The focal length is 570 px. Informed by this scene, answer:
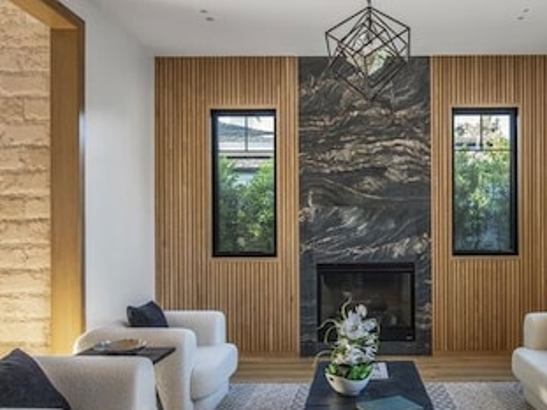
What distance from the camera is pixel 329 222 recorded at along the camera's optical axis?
6.09m

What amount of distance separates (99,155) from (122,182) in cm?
58

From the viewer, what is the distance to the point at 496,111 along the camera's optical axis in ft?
19.7

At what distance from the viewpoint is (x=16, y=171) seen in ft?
16.0

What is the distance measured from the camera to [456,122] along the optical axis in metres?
6.07

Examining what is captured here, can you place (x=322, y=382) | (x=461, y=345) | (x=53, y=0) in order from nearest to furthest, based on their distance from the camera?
(x=322, y=382) → (x=53, y=0) → (x=461, y=345)

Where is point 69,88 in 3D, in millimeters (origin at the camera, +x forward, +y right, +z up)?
(4507, -1471, 839)

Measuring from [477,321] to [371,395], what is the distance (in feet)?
10.3

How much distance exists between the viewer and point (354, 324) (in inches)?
124

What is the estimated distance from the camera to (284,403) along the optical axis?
14.1ft

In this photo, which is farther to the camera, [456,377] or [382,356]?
[382,356]

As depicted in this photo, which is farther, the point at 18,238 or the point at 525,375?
the point at 18,238

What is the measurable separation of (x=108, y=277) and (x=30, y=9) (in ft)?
6.86

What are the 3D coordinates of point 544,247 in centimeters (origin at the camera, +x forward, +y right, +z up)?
(575, 292, -45)

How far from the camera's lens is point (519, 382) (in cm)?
420

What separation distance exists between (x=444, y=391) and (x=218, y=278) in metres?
2.79

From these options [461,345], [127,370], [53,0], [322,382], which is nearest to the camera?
[127,370]

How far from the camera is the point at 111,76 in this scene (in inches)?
208

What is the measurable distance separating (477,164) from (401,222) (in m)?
1.05

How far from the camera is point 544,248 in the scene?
574 cm

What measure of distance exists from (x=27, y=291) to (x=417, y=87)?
421 centimetres

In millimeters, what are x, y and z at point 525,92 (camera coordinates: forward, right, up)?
(5906, 2722, 1218)

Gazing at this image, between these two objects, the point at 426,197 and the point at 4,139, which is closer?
the point at 4,139
